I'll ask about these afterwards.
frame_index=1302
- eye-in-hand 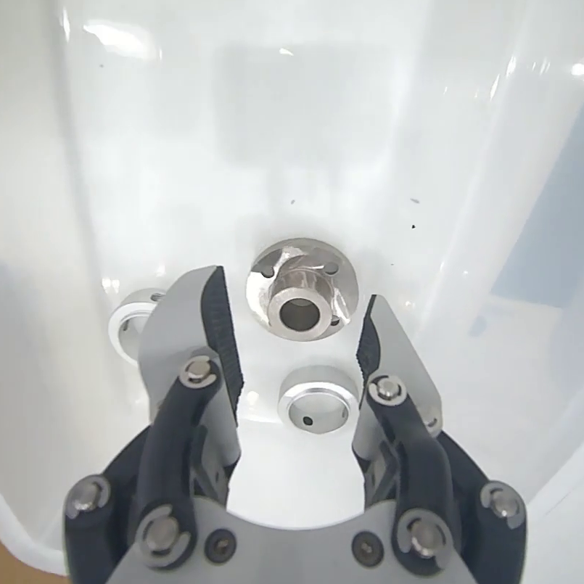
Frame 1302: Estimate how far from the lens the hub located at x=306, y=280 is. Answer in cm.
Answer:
approximately 15.5 centimetres
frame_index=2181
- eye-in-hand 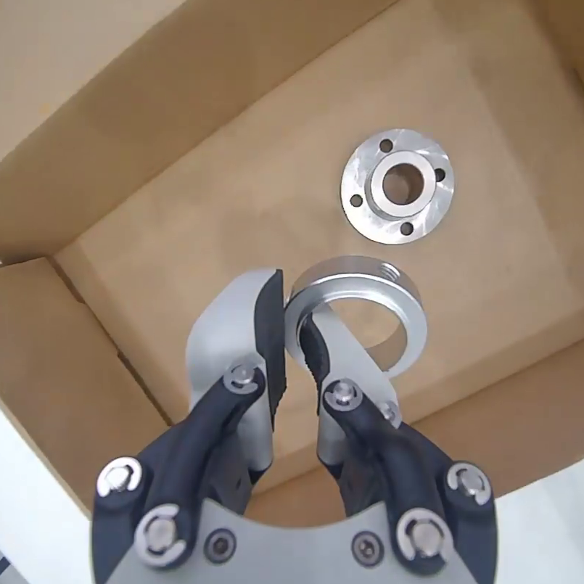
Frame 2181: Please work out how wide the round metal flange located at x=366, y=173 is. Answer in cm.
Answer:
approximately 5.6 centimetres
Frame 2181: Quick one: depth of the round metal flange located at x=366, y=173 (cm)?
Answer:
approximately 17.4 centimetres
